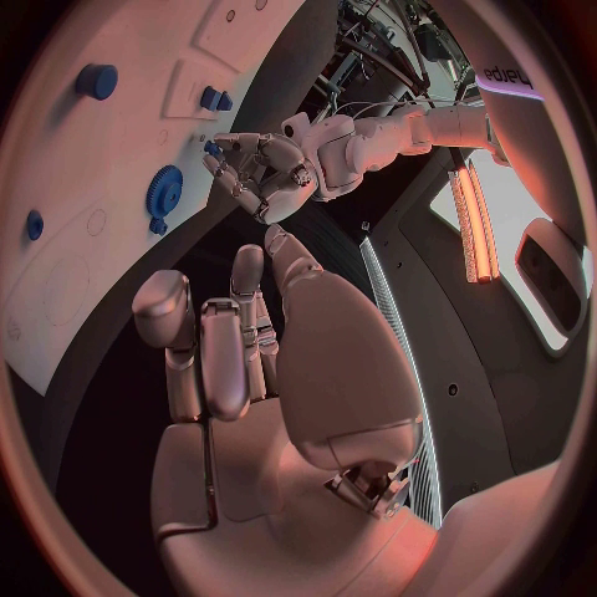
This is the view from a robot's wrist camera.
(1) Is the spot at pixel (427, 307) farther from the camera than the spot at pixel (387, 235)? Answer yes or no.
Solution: no
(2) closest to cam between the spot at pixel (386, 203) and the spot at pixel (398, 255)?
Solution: spot at pixel (398, 255)
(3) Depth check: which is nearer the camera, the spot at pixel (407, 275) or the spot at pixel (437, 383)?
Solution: spot at pixel (437, 383)
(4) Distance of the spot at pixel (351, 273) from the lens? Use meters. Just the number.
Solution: 2.10
